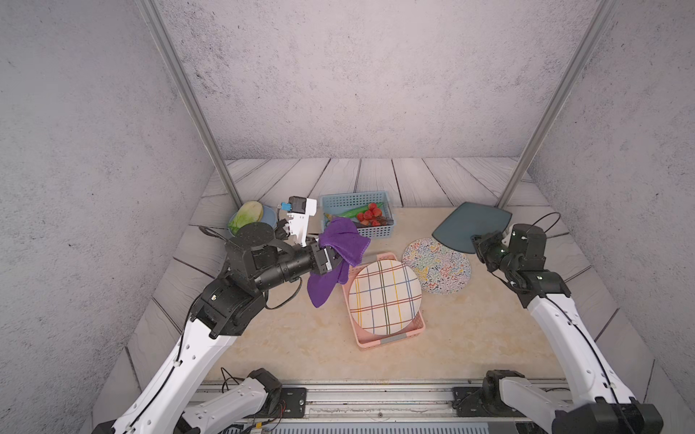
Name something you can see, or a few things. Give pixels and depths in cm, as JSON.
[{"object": "white plaid striped round plate", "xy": [385, 297], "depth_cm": 90.5}]
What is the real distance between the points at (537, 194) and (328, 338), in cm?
90.9
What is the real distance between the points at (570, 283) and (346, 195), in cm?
85.9
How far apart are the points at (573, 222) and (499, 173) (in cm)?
36.4
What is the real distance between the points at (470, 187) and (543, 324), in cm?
79.8
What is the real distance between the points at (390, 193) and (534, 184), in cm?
55.2
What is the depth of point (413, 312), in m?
0.838
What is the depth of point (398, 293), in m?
0.896
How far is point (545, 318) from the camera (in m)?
0.492
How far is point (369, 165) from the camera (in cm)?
110.0
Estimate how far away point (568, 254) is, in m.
0.867
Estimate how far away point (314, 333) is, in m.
0.886
